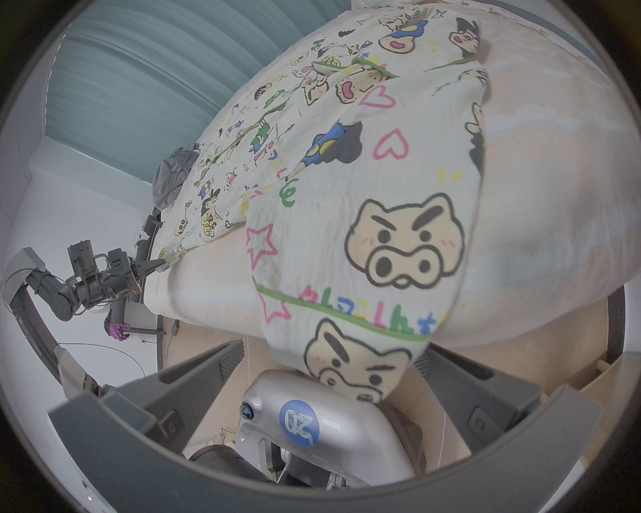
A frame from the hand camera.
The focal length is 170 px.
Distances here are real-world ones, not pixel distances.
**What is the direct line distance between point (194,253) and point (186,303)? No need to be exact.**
Around 0.09 m.

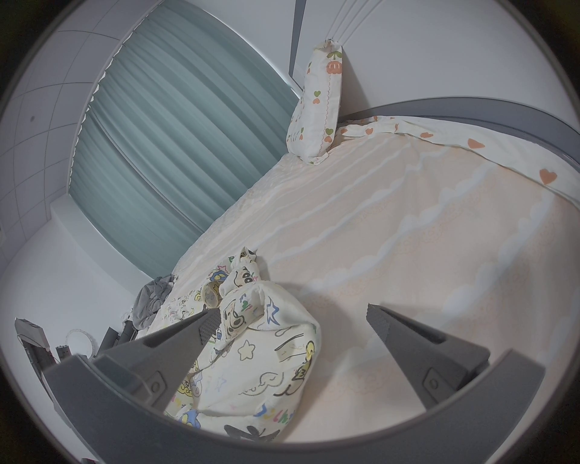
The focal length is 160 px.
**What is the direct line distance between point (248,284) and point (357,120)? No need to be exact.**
Around 0.69 m.

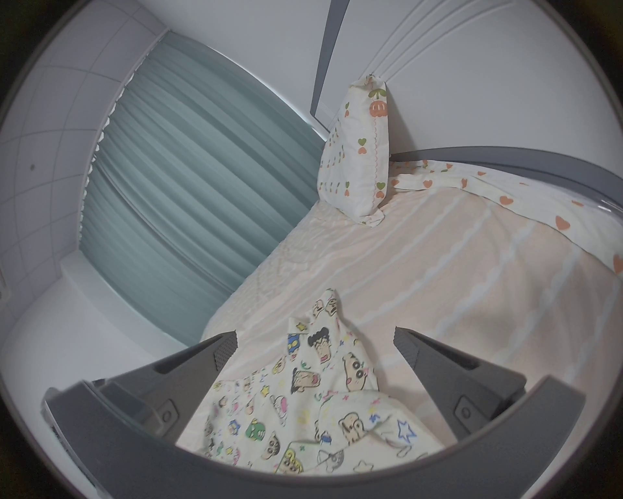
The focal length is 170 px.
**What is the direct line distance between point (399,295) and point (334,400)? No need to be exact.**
Around 0.18 m.

